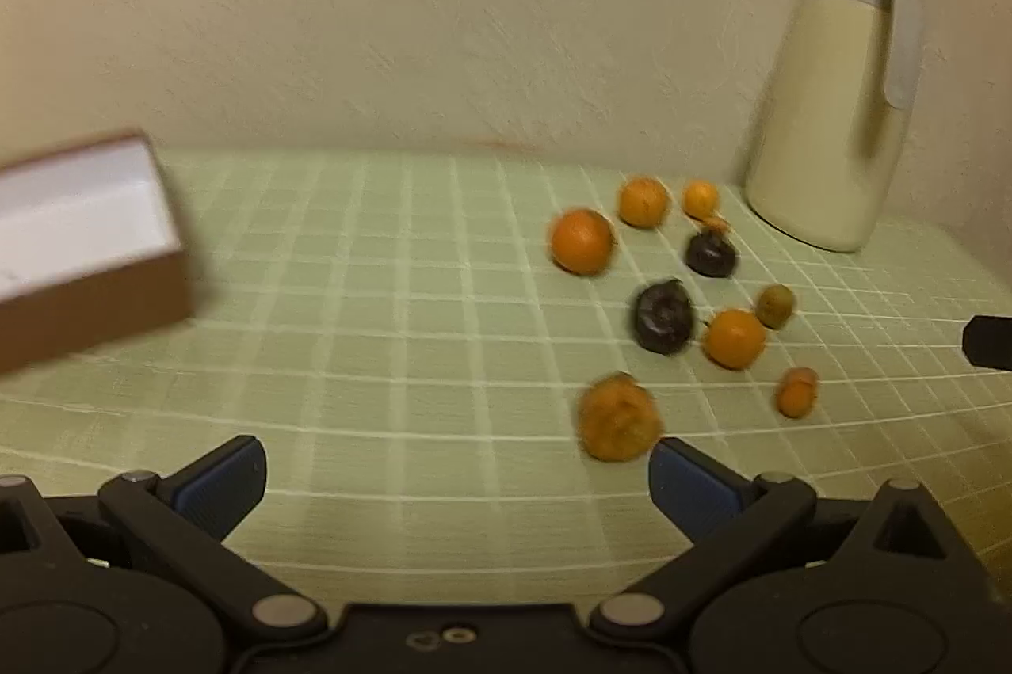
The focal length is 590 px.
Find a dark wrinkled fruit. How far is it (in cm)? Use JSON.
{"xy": [662, 306], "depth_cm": 29.5}
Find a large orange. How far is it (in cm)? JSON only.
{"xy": [582, 241], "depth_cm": 33.9}
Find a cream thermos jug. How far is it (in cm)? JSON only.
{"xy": [846, 70], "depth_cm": 35.5}
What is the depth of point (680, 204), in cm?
46.7
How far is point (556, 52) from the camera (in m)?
0.47
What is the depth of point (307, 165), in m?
0.45
